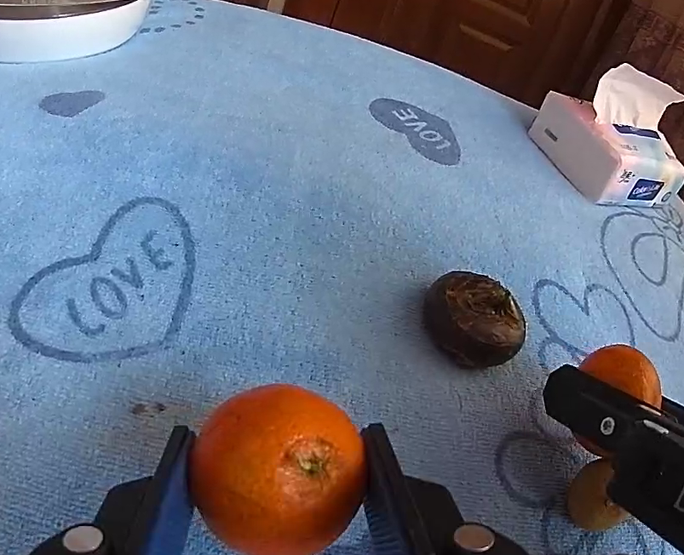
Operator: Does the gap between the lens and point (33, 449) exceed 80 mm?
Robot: Yes.
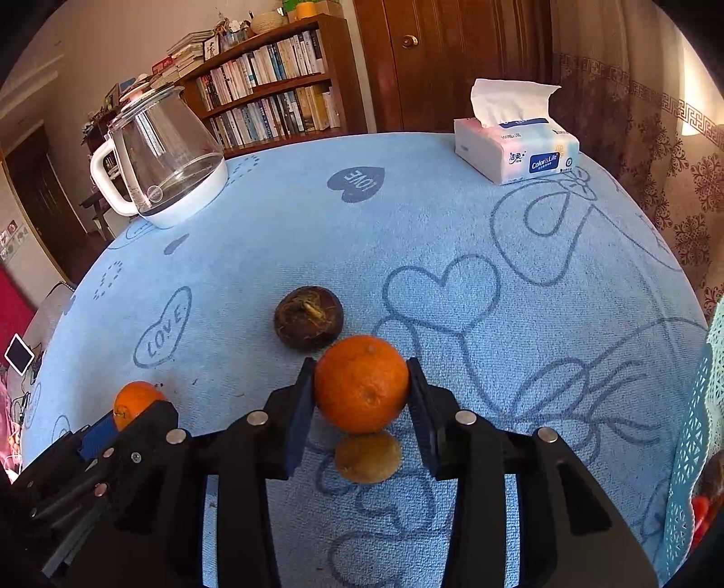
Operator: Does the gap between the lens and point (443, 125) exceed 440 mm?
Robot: Yes.
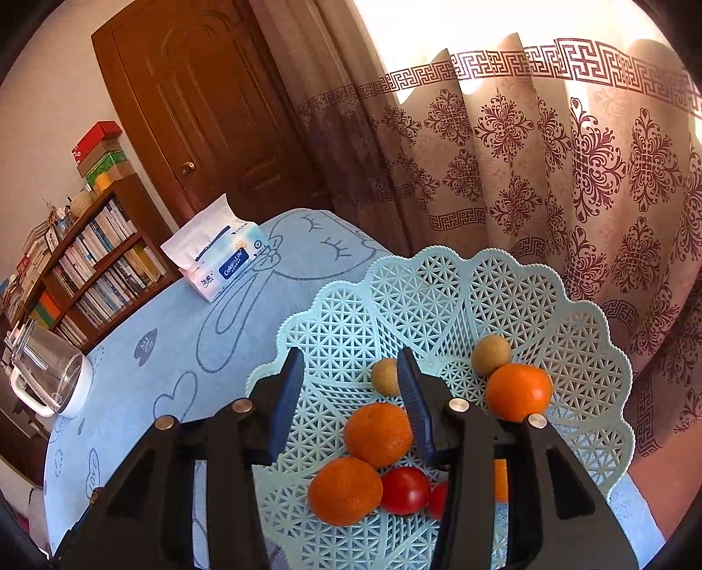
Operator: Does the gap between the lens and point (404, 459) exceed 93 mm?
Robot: Yes.
